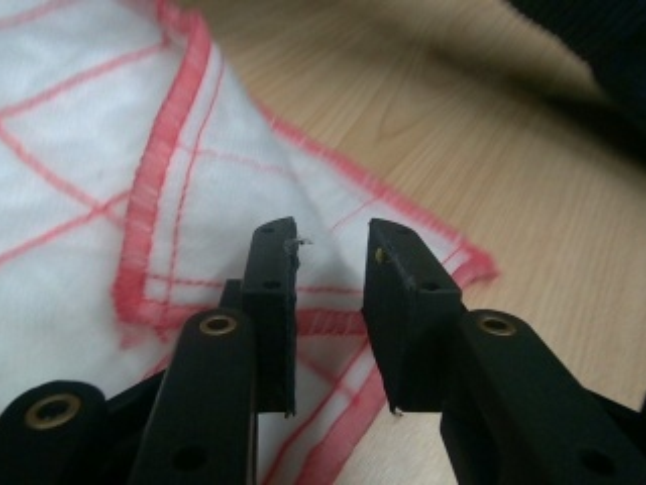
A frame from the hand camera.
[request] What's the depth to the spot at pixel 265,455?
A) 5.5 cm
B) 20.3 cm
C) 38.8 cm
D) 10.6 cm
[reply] D
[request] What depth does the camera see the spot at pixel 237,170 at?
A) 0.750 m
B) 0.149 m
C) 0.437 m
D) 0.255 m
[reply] B
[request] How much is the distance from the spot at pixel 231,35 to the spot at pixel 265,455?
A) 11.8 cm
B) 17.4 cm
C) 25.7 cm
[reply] B
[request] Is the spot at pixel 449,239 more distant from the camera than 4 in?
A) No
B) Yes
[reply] B
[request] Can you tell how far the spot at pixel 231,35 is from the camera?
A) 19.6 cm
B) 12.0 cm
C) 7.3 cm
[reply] A
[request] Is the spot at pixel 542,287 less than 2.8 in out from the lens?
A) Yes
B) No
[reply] B
